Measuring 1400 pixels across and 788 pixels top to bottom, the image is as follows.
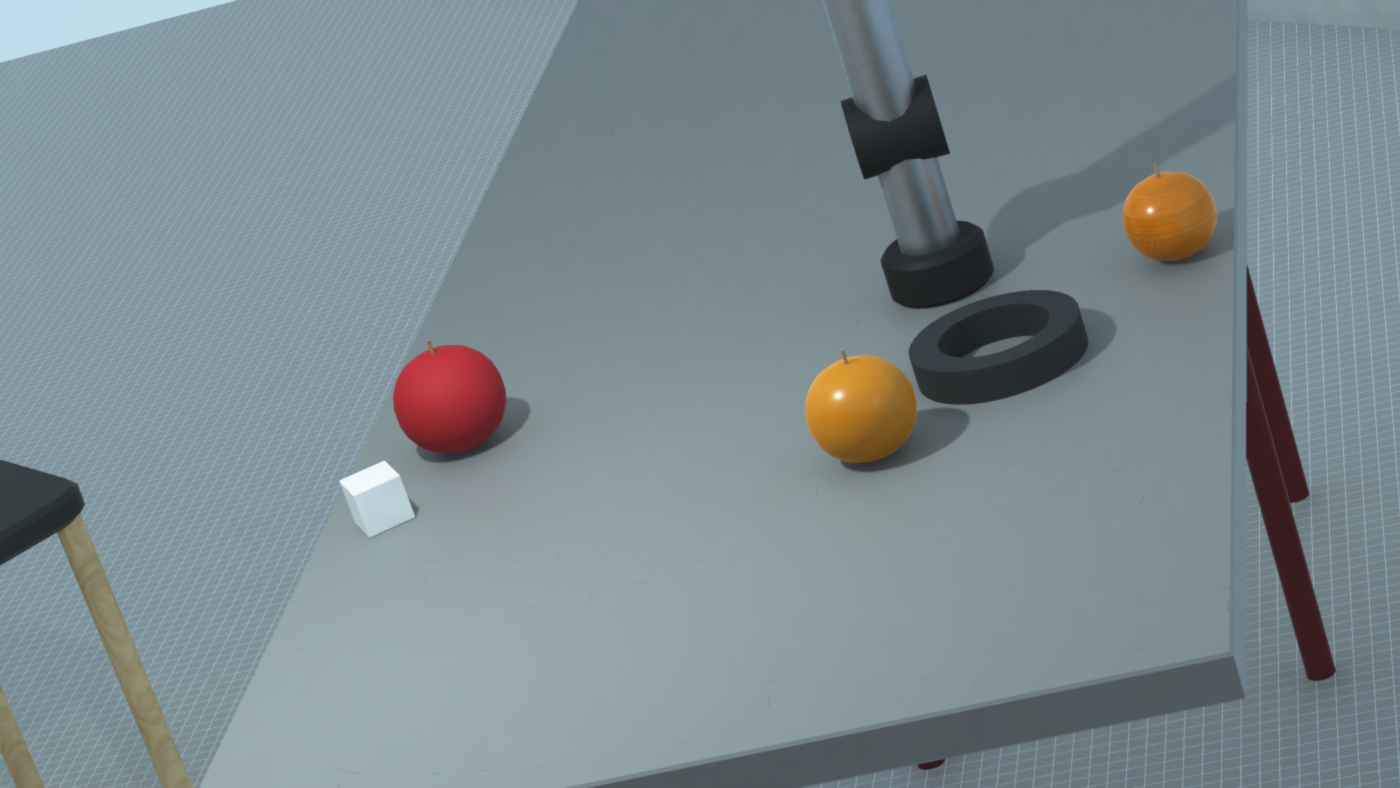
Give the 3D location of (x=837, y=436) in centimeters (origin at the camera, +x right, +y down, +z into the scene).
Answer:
(8.6, 2.7, 237.9)

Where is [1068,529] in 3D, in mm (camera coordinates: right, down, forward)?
(218, 80, 2235)

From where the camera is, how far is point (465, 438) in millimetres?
2604

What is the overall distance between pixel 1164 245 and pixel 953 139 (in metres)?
0.40

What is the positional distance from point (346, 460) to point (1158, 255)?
2.39 metres

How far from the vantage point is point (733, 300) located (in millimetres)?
2736

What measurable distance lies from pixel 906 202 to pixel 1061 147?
0.861 ft

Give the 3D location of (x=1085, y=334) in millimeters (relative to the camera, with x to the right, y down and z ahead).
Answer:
(251, -39, 2469)

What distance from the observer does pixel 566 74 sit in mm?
3357

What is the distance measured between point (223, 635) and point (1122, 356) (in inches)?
85.21

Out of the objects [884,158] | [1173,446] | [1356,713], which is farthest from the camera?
[1356,713]

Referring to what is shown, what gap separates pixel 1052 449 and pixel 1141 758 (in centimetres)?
122.6

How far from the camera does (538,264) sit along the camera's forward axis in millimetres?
2932

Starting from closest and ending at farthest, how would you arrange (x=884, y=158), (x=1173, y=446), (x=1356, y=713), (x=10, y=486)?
1. (x=1173, y=446)
2. (x=884, y=158)
3. (x=1356, y=713)
4. (x=10, y=486)

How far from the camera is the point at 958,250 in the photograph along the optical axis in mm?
2596

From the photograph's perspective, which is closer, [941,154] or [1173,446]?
[1173,446]

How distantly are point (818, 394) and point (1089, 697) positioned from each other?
388 mm

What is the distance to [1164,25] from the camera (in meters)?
2.99

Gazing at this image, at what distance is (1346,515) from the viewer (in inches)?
150.70

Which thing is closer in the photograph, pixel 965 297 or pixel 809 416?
pixel 809 416

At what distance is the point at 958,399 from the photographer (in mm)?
2445

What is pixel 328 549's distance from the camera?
254.8cm

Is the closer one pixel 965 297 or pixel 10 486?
pixel 965 297
